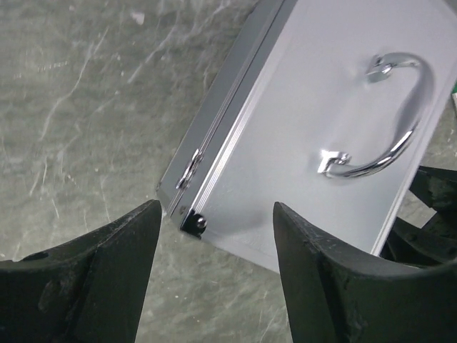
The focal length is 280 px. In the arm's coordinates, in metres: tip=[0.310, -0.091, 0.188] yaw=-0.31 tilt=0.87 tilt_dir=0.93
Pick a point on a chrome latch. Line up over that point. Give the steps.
Chrome latch: at (184, 179)
Where the gripper would land: (216, 201)
Gap right in the image ≈ -0.012 m
Gap up in the image ≈ 0.012 m
Image right, in the arm's axes = (cos(yaw), sin(yaw)) = (cos(-0.31), sin(-0.31)) = (0.952, -0.305)
Image up, in the arm's axes = (-sin(yaw), cos(yaw)) = (0.305, 0.952)
Move = gap right × image right + gap up × image up = -0.012 × (0.952, -0.305) + 0.012 × (0.305, 0.952) = (-0.008, 0.015) m
New position = tip + move = (0.310, -0.091) + (-0.008, 0.015) = (0.302, -0.076) m
Length of the move = √((-0.008)² + 0.015²) = 0.017 m
Lined up before moving (within 0.02 m)? 0.017 < 0.02, so yes
